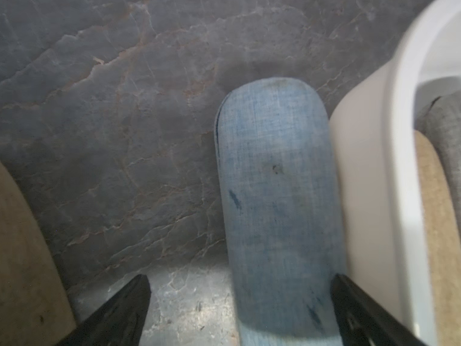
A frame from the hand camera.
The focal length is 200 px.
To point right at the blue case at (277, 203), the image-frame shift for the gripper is up.
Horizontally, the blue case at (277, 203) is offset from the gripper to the right.
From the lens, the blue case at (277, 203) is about 10 cm away.
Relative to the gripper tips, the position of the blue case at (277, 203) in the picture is higher.
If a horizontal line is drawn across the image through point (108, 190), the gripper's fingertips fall below it.
